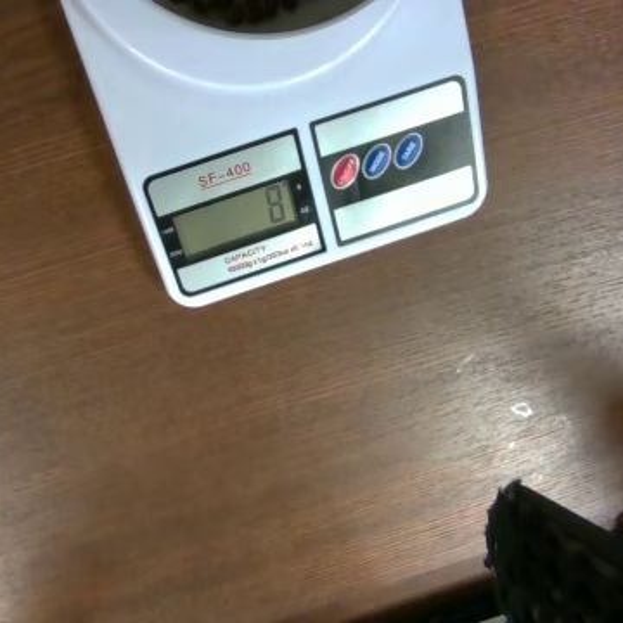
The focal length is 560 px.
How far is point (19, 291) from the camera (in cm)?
26.2
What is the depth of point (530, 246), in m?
0.280
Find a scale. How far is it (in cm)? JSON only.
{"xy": [270, 104], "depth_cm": 22.8}
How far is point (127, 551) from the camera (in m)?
0.303
